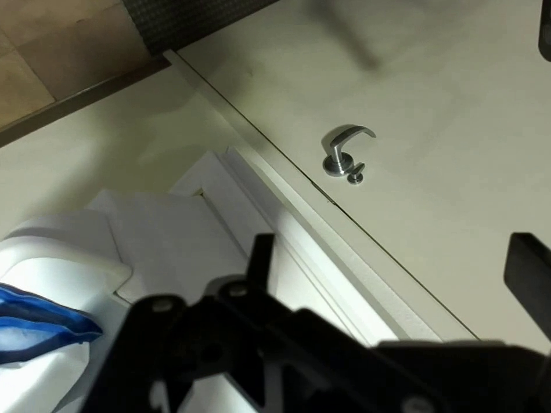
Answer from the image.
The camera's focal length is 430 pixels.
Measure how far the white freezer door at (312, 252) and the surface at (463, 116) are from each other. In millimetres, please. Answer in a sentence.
The distance from the white freezer door at (312, 252) to the surface at (463, 116) is 805 mm.

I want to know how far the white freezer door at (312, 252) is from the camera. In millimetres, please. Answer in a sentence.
The white freezer door at (312, 252) lies at roughly 348 mm from the camera.

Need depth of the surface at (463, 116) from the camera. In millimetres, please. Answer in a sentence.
Along the camera's viewing axis, the surface at (463, 116) is 986 mm out.

